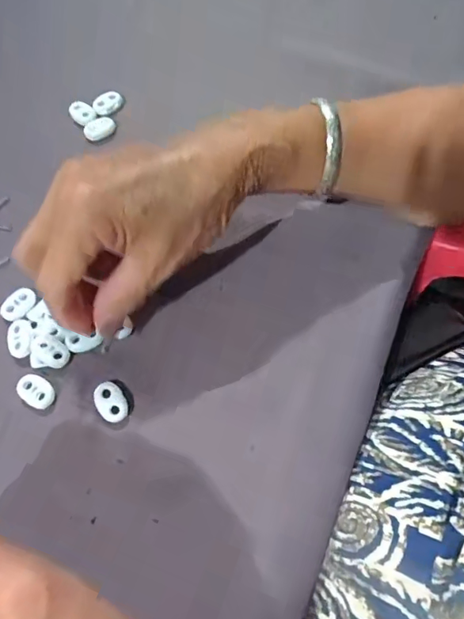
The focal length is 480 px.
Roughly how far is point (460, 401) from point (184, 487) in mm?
155

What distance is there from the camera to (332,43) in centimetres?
87.0

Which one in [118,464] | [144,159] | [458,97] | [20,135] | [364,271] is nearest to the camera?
[144,159]

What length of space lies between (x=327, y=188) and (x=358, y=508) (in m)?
0.172

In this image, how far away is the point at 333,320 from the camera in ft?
0.962

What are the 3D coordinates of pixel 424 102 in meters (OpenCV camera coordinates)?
(0.112, -0.121, 0.282)

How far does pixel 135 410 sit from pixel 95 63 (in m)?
0.505

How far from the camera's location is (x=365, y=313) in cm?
29.2

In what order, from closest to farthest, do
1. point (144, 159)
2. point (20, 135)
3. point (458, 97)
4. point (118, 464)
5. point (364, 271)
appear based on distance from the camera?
1. point (144, 159)
2. point (118, 464)
3. point (458, 97)
4. point (364, 271)
5. point (20, 135)

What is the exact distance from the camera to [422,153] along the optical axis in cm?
27.1

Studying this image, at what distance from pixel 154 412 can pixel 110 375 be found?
33 mm

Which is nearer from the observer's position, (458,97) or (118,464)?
(118,464)

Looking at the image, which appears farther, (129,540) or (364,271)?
(364,271)

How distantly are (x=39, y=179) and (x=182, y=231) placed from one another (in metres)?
0.524

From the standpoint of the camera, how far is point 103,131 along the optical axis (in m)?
0.340

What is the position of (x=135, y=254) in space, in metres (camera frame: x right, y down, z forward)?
(-0.046, -0.027, 0.234)

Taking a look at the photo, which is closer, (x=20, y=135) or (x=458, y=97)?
(x=458, y=97)

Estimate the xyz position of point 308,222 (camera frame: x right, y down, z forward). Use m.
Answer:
(0.051, -0.059, 0.325)

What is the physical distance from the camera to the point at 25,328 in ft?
0.926

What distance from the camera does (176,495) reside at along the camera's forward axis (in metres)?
0.252

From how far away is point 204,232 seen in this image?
9.39 inches

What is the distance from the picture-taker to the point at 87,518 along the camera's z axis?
0.244 metres

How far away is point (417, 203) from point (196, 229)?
0.142 m
